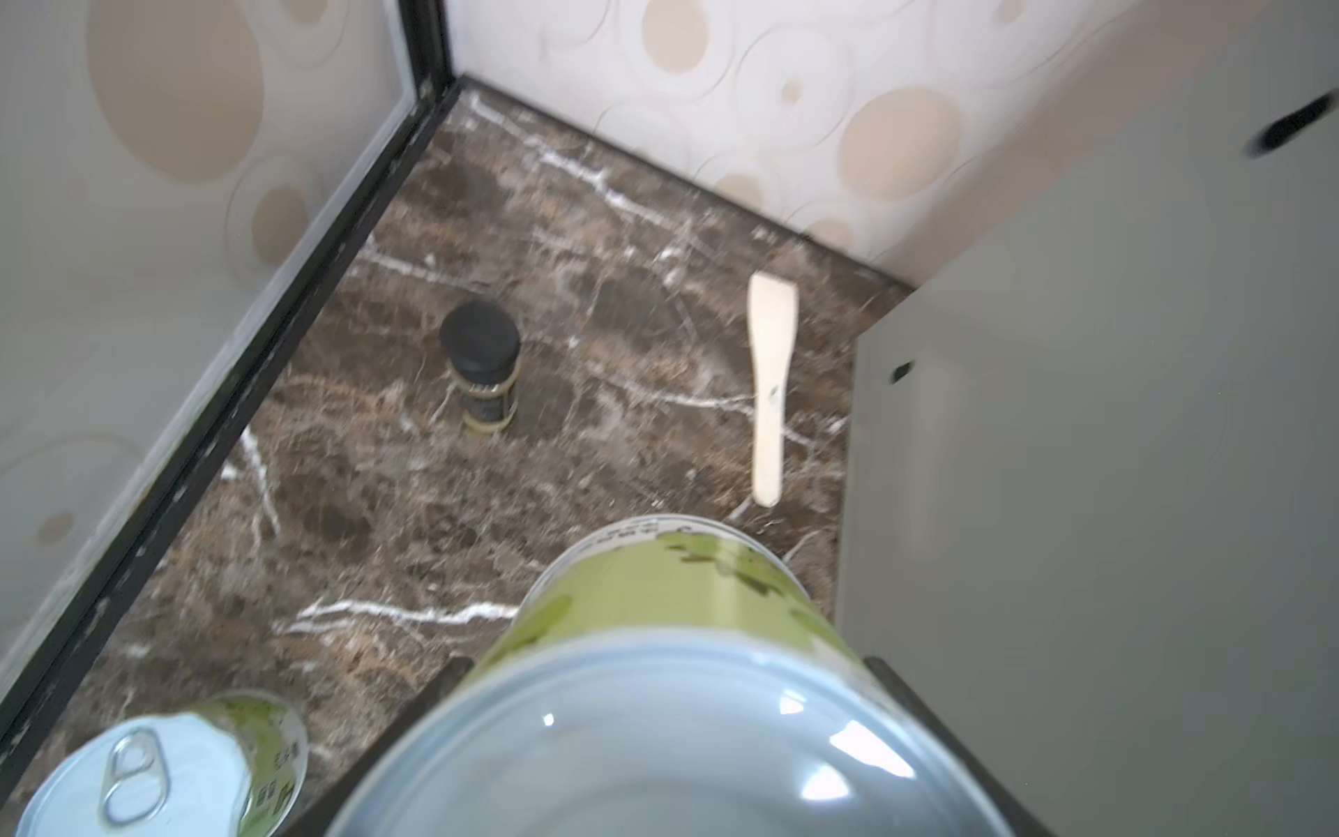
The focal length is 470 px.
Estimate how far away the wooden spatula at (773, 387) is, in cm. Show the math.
Actual size ≈ 21.2 cm
Edges: (773, 276), (773, 506)
Size in the image = 506 − 276 = 230 px
Depth = focal length × actual size / size in the image = 470 × 21.2 / 230 = 43.3 cm
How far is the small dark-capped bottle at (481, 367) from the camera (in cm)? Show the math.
Actual size ≈ 3.6 cm
Edges: (452, 376), (518, 356)
Size in the image = √((518 − 452)² + (376 − 356)²) = 69 px
Depth = focal length × actual size / size in the image = 470 × 3.6 / 69 = 24.5 cm
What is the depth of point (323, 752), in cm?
25.8
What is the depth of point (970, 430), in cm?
29.5
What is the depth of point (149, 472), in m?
0.312
